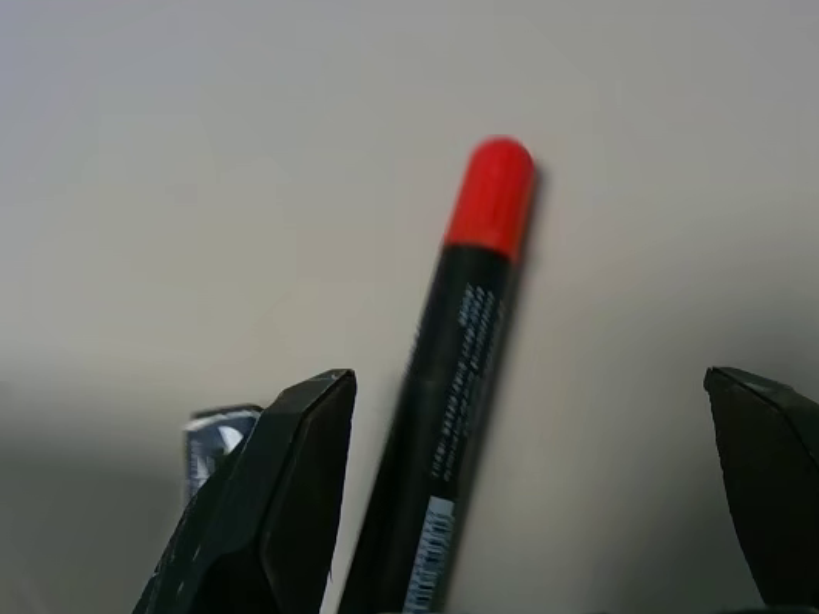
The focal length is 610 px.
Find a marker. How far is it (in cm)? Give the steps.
Location: (440, 403)
Edge pixels: (396, 408), (472, 430)
Span in the image = sqrt((472 - 396)**2 + (430 - 408)**2) = 79 px
Actual span ~ 1.7 cm
Distance = focal length * actual span / span in the image = 610 * 1.7 / 79 = 13.1 cm
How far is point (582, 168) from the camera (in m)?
0.16
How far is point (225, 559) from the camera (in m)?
0.07
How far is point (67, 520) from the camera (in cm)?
14.2
